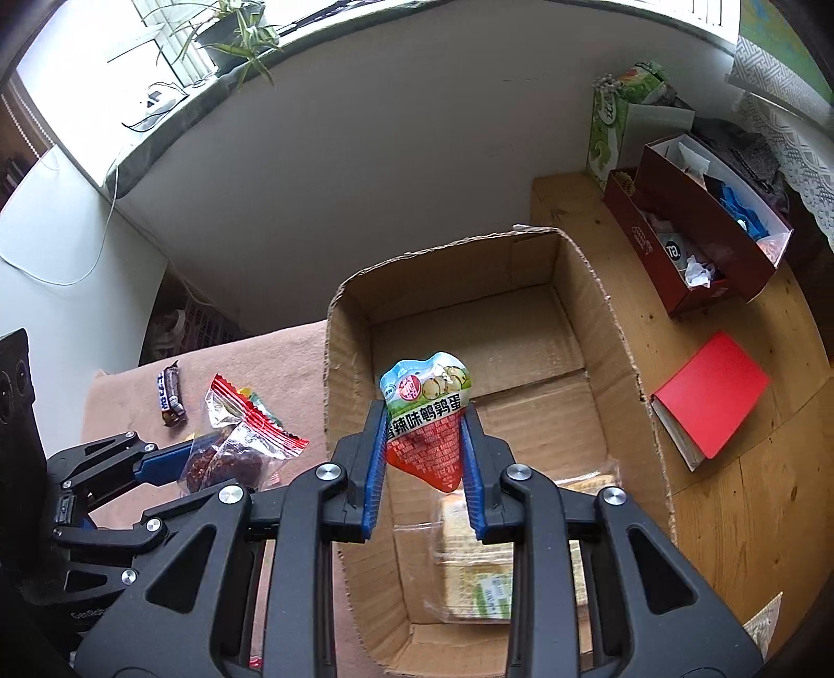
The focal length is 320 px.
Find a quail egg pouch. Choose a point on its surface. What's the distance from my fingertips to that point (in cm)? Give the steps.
Where the fingertips would meet: pixel (421, 418), depth ≈ 12.9 cm
Quail egg pouch: pixel (427, 394), depth ≈ 10.9 cm
Ahead = object depth - fingertip depth = 10.9 - 12.9 = -2.0 cm
Right of the fingertips ≈ 0.2 cm
Down from the fingertips ≈ -1.4 cm
Distance = √(ahead² + right² + down²) = √((-2.0)² + 0.2² + (-1.4)²) = 2.4 cm
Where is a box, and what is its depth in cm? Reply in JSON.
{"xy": [519, 307], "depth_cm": 24.0}
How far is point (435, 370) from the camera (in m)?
0.112
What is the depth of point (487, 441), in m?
0.097
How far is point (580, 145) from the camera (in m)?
0.569
